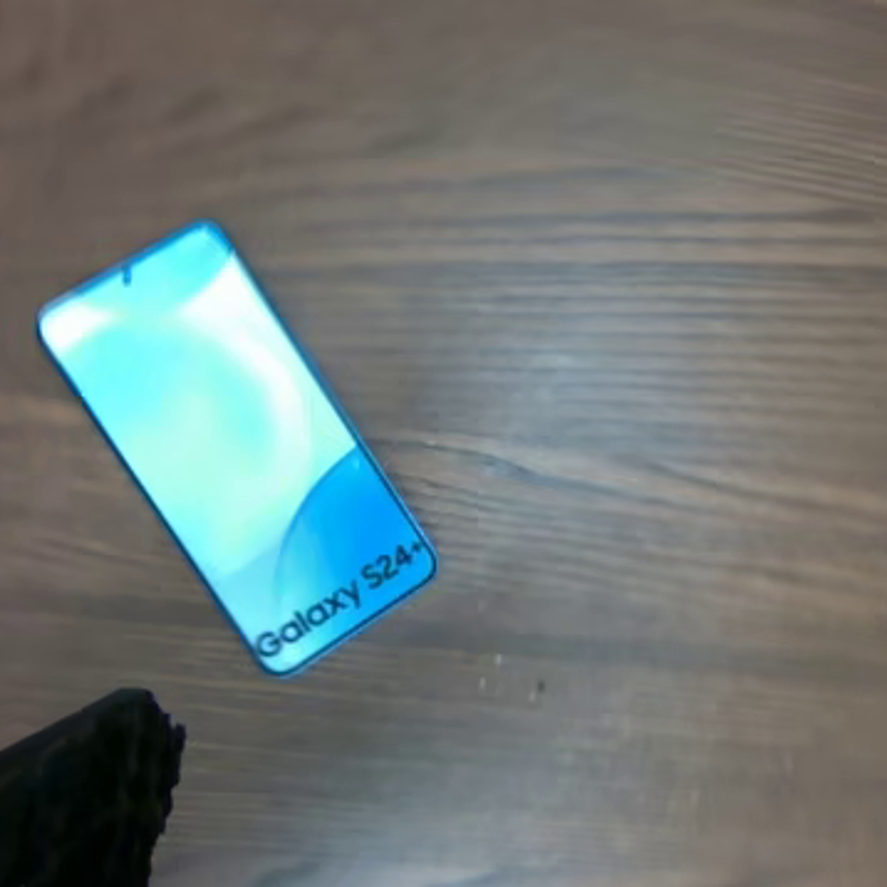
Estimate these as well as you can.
fingertips to the phone at (236, 476) ... 9.1 inches
